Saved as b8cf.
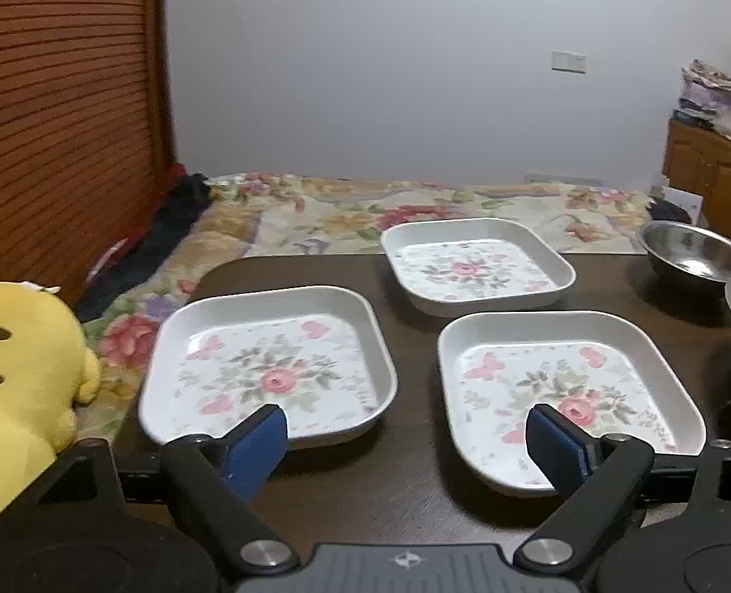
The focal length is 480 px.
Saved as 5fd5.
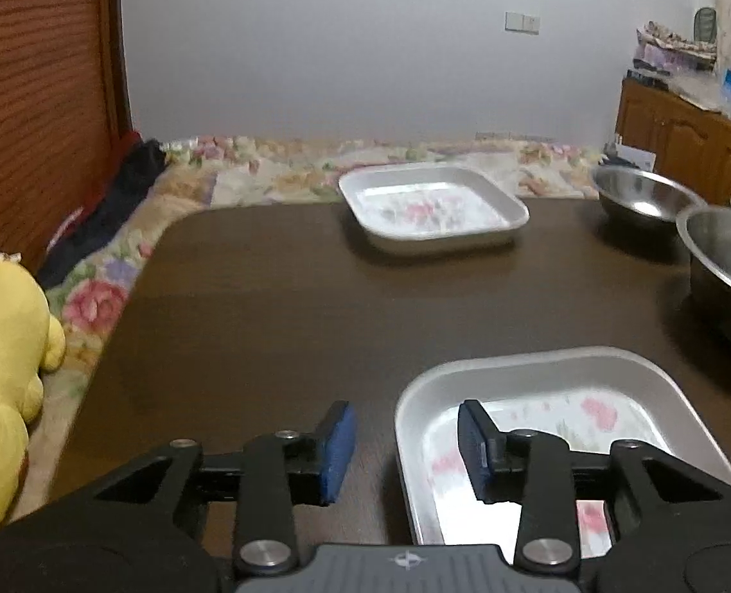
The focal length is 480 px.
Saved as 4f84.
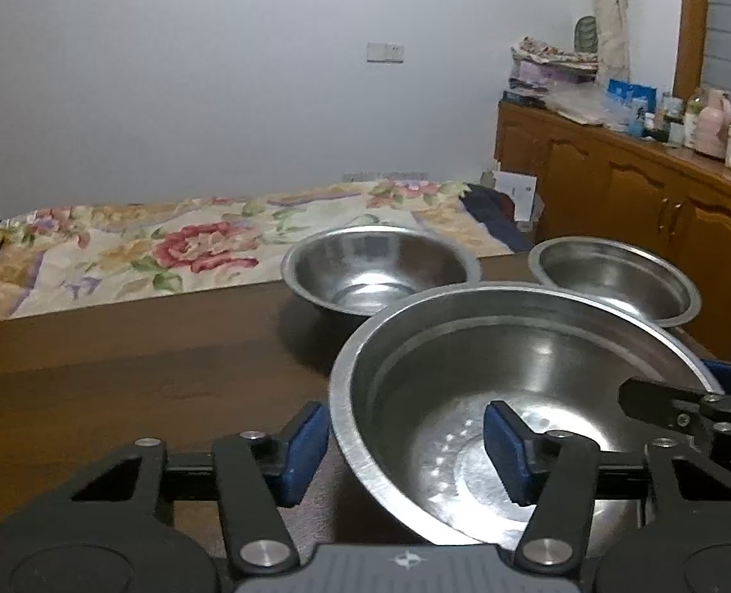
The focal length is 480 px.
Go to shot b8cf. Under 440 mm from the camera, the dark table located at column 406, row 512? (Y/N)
Y
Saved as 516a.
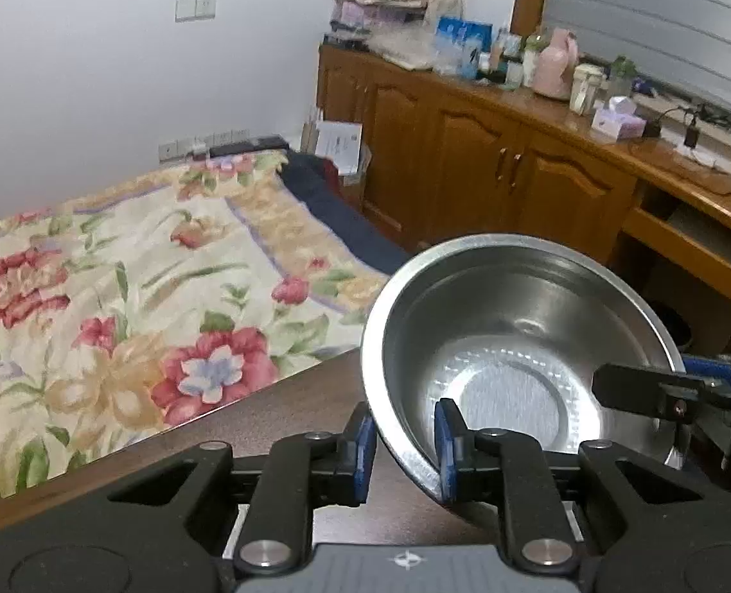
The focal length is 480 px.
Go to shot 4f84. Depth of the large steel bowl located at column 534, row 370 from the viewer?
235 mm
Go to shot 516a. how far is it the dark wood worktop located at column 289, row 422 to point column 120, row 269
713 mm
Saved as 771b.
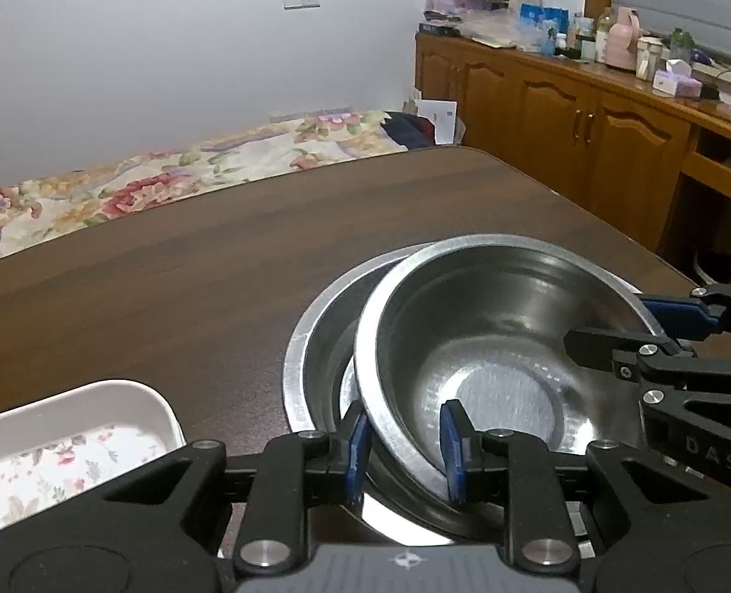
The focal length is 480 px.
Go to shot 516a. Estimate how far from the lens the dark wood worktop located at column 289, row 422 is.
308 mm
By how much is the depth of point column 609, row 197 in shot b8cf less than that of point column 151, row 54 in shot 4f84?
280 mm
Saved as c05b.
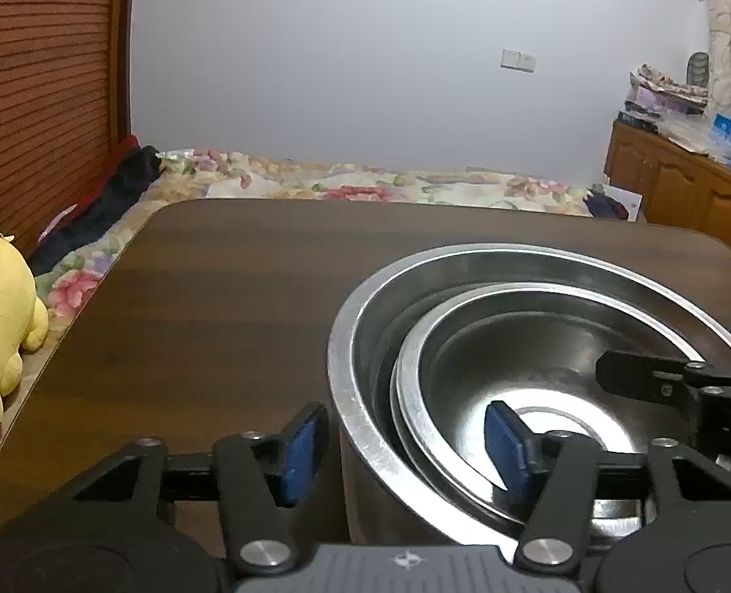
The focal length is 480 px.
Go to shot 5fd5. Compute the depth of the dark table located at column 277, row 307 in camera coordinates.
302 mm
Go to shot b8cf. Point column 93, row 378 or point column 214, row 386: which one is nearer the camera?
point column 214, row 386
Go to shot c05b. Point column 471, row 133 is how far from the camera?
2070 mm
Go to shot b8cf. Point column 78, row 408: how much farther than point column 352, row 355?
259 mm
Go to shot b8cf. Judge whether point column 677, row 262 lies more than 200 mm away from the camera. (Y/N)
Y
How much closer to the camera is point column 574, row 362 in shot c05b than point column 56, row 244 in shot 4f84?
789 mm
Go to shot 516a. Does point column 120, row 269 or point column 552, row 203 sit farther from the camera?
point column 552, row 203
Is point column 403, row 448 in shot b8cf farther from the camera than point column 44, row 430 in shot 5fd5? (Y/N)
N
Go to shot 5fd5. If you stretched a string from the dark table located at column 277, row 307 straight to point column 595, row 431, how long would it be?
201 mm
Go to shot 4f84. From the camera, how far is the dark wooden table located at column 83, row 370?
264 mm
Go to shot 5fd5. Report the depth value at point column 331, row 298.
309 mm
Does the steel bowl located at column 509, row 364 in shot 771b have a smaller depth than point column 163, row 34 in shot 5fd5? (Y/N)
Y
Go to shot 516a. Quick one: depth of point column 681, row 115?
1093 mm
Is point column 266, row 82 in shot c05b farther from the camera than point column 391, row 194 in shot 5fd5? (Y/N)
Y
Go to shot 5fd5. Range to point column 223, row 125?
1979 mm
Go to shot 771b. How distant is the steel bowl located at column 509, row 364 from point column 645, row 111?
1248 mm
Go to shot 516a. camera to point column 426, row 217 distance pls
1635 mm
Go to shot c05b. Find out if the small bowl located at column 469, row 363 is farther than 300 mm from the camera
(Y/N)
N
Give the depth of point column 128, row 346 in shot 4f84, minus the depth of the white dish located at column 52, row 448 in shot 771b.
102 mm
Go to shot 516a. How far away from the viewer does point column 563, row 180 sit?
1126 mm
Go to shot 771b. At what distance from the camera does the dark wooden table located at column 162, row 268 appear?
329 mm
